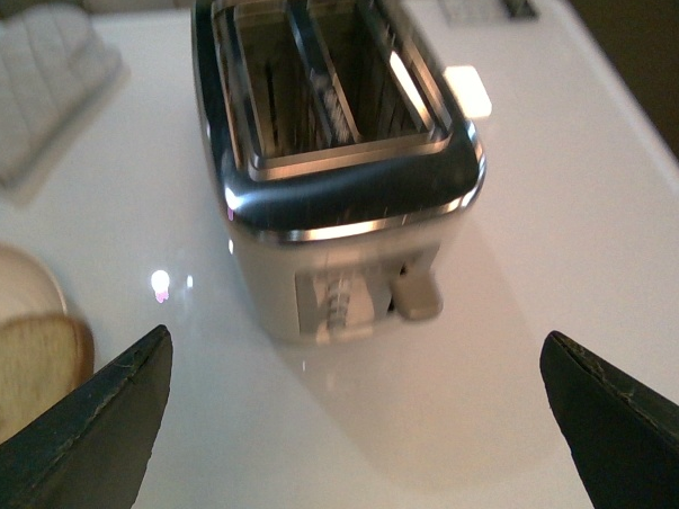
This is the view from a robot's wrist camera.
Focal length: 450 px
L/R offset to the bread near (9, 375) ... 22.7 cm left
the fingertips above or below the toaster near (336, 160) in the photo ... below
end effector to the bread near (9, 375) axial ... 14.9 cm
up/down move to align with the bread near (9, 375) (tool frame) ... 16.8 cm down
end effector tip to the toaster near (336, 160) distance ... 15.5 cm
